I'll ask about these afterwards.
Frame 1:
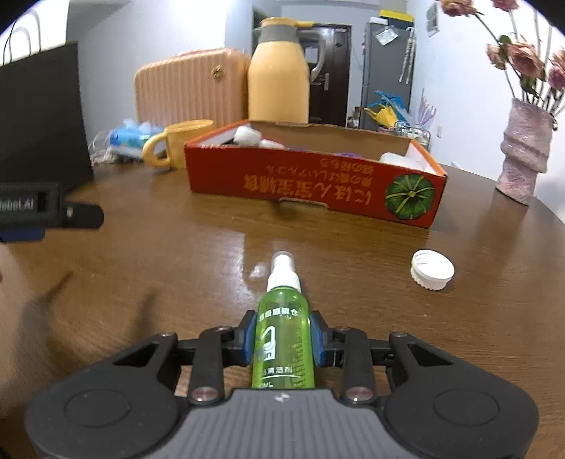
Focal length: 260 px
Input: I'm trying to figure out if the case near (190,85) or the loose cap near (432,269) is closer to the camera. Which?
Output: The loose cap.
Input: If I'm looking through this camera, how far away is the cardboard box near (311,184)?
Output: 29.4 centimeters.
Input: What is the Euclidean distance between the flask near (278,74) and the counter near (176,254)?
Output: 44.2 centimeters.
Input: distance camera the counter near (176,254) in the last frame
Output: 23.6 centimeters.
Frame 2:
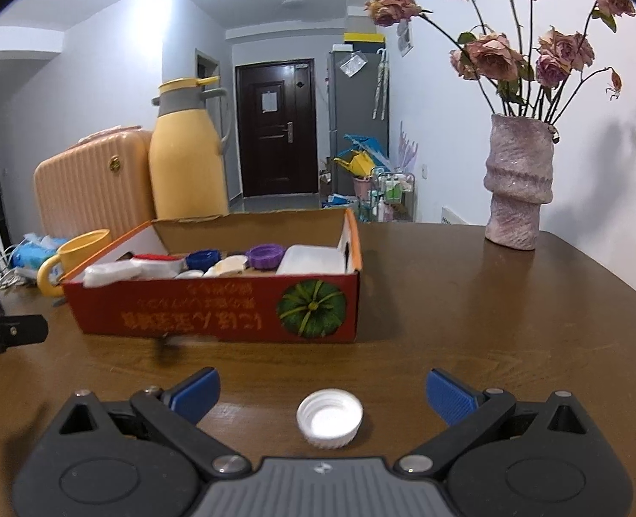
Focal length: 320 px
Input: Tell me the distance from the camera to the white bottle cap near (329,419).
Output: 18.3 centimeters.
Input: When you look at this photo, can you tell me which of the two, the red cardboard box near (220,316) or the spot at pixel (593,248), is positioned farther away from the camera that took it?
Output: The spot at pixel (593,248).
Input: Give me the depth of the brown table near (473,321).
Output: 30.1 centimeters.
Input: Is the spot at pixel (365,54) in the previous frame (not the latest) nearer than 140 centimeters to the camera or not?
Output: No.
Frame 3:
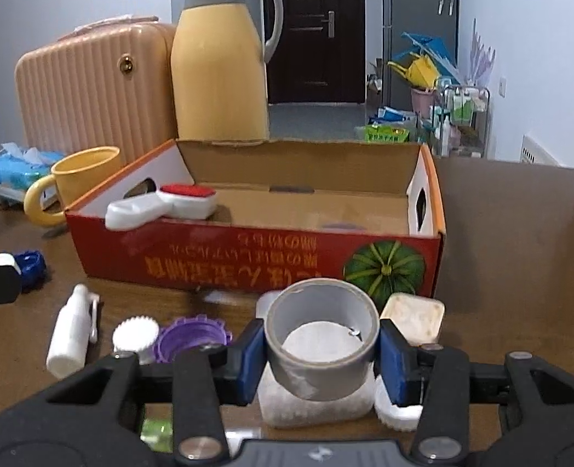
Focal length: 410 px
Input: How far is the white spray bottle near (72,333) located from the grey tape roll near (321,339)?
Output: 21.0 centimeters.
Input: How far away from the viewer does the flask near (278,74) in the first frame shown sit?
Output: 45.2 centimeters.
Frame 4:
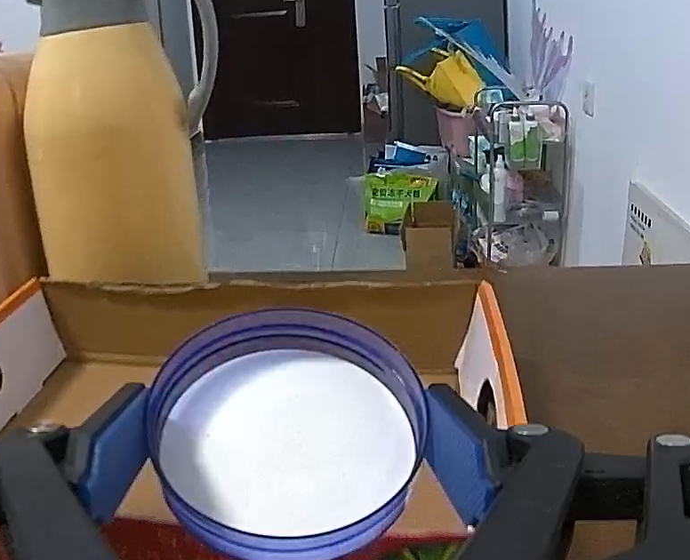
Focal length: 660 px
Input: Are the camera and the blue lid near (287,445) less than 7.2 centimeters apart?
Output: No.
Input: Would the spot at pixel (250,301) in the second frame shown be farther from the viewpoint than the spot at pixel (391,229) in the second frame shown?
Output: No.
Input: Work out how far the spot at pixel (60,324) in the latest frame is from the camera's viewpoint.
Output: 47.2 centimeters.
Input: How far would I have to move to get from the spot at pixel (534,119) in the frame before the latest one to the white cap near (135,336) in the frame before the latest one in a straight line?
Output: 147.9 centimeters.
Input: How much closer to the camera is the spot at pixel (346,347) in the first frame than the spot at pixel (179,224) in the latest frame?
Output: 44.6 centimeters.
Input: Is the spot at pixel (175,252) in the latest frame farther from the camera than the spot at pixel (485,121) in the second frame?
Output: No.
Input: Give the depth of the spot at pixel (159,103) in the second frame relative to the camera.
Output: 47.9 centimeters.
